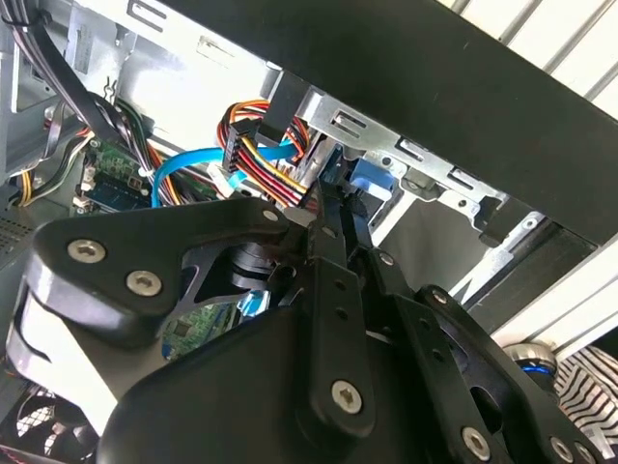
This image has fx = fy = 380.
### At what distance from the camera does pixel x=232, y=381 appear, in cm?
approx. 6.7 cm

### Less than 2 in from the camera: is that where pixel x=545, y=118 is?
no

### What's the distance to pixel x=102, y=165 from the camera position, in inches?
approx. 12.5 in

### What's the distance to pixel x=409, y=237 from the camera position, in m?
approx. 0.280 m

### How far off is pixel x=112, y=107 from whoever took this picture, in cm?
approx. 21.3 cm

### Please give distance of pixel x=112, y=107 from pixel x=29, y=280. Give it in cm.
approx. 17.4 cm

